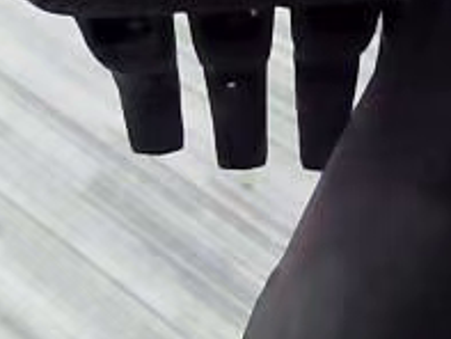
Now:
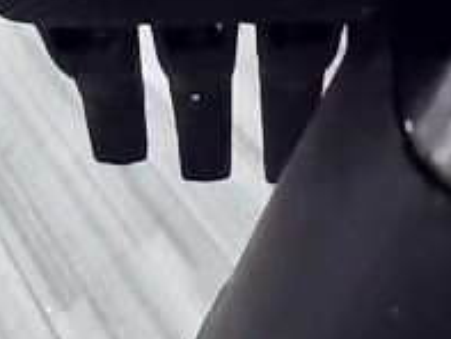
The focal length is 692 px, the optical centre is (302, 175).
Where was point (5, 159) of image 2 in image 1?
out of view
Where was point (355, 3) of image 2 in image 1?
on the gripper
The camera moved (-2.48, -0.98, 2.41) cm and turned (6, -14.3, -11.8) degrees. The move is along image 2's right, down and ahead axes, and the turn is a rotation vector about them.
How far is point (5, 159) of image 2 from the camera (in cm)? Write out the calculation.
Match in image 1: out of view, so can't triangulate
Estimated depth: about 96.2 cm
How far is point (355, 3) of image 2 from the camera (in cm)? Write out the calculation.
Match in image 1: it moves with the camera, so can't triangulate
Estimated depth: about 7.3 cm
